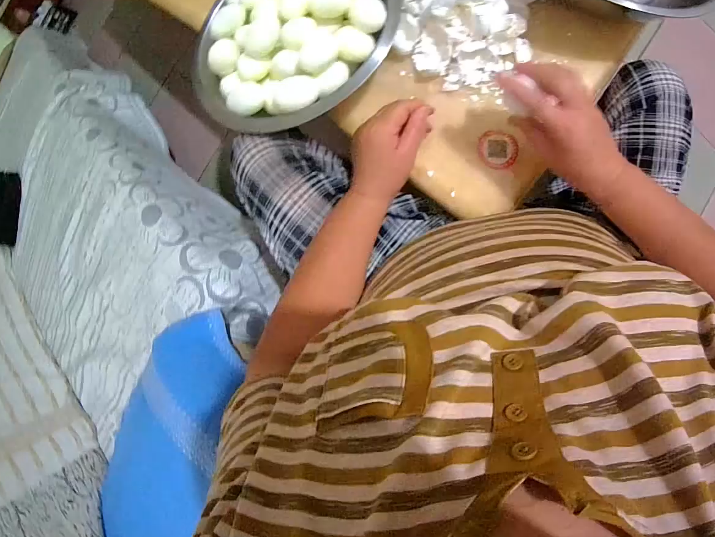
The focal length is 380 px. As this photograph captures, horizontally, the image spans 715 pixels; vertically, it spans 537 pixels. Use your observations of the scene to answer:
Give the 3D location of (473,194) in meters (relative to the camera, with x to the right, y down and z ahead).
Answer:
(0.134, -0.086, 0.419)

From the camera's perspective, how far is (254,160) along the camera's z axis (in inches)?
16.62

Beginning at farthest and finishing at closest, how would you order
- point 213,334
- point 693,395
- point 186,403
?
point 213,334
point 186,403
point 693,395

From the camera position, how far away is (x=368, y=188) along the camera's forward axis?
0.395 meters

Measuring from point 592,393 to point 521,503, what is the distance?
0.236 feet

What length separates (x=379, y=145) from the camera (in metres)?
0.378

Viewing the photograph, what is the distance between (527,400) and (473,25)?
0.399 m

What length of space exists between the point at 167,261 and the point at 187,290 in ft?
0.211

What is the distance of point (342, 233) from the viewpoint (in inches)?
15.69

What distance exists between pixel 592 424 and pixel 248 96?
0.458 m

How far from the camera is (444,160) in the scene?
1.386 feet

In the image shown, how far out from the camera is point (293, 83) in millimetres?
396

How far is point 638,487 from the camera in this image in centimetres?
11.2

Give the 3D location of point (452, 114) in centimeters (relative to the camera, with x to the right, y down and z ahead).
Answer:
(10.9, -18.5, 41.6)

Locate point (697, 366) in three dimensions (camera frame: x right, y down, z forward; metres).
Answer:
(0.196, 0.063, 0.149)

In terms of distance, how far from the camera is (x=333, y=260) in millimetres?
395

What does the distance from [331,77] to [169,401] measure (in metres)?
0.458

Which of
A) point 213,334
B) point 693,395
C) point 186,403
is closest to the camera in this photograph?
point 693,395

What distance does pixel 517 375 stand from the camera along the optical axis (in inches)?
7.72

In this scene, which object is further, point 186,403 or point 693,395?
point 186,403

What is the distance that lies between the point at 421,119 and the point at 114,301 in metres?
0.661
